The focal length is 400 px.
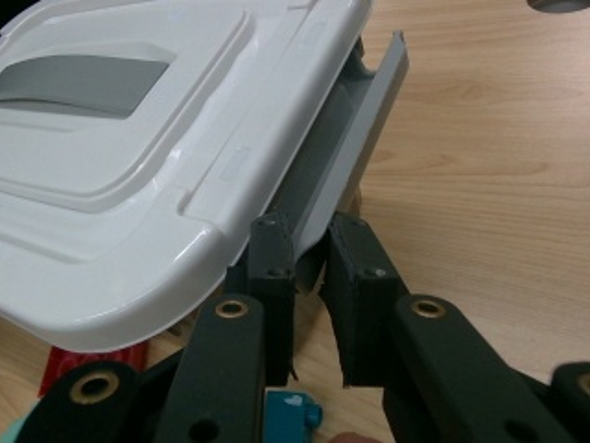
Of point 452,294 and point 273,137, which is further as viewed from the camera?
point 452,294

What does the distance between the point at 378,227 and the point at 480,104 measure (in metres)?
0.109

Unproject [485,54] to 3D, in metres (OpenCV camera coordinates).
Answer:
(0.133, -0.117, 0.286)

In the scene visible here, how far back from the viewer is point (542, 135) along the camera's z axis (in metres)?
0.235

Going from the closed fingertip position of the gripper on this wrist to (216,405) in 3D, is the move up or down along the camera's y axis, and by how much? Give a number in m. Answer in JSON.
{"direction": "down", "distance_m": 0.017}

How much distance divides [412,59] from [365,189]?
0.125 metres

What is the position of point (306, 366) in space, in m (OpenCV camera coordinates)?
(0.006, 0.073, 0.202)

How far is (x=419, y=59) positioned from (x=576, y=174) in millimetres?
142

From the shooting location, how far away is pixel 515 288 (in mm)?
193

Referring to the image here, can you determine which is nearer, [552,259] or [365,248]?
[365,248]

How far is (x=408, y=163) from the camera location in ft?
0.832

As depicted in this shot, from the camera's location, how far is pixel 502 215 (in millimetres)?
216

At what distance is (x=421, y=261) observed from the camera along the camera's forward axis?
0.705 feet

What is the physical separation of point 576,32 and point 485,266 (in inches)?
7.28

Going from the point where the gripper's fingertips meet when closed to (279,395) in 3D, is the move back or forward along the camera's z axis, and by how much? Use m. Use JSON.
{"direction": "forward", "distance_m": 0.070}

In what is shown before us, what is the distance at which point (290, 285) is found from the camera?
74 millimetres

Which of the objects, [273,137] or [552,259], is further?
[552,259]

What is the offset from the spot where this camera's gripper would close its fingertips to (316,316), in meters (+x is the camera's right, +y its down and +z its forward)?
(0.008, 0.044, 0.102)

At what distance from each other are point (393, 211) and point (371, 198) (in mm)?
17

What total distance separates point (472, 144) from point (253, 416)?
0.237 meters

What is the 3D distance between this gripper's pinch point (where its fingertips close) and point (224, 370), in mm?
60

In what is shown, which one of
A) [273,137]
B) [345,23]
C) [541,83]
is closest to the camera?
[273,137]

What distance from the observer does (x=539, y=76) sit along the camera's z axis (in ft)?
0.853

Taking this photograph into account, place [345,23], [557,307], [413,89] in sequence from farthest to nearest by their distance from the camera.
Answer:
[413,89] → [557,307] → [345,23]

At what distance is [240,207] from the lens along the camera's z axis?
92mm

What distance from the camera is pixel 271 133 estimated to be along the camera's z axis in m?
0.100

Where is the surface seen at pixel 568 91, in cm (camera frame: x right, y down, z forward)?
(16.3, -7.8, 24.6)
